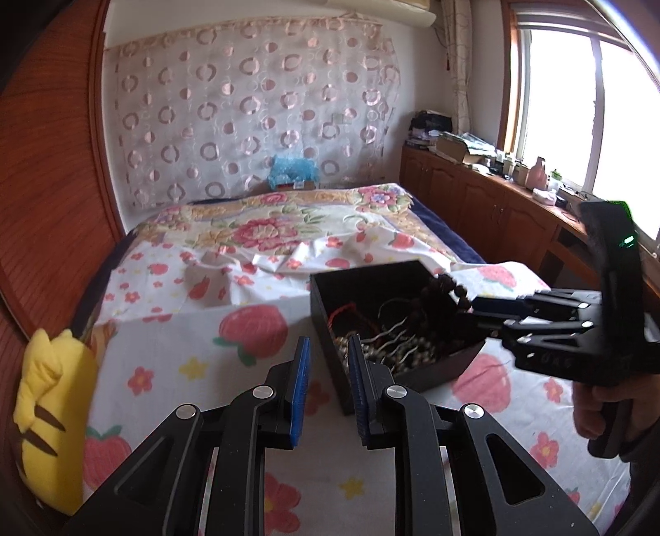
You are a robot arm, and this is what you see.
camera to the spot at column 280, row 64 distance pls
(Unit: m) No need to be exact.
about 1.31m

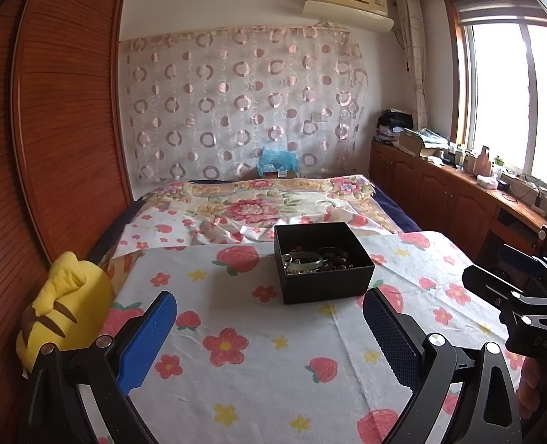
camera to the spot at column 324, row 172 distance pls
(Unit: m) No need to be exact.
about 2.22m

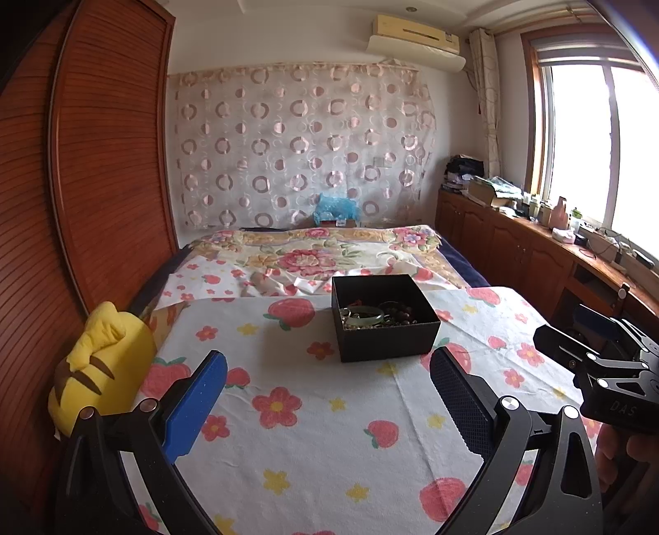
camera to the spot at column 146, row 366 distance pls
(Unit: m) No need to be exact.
about 0.47m

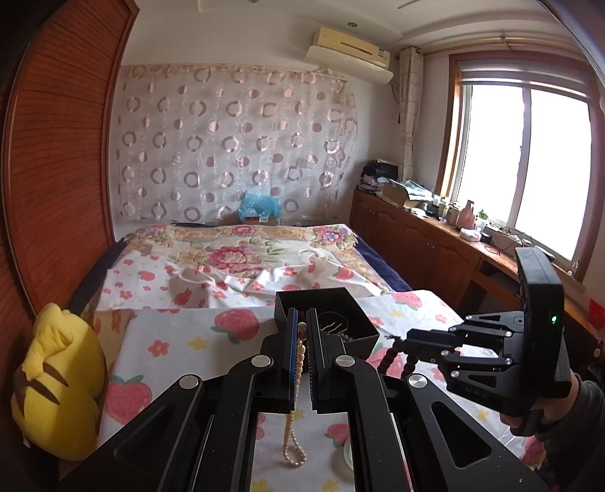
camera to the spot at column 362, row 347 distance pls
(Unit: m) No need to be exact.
about 0.31m

